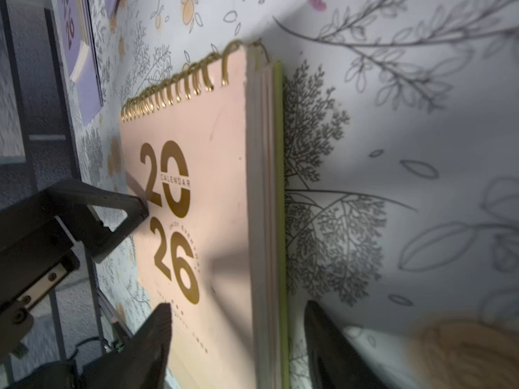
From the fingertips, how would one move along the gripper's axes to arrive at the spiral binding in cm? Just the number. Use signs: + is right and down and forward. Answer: [-4.8, -6.7, 7.3]
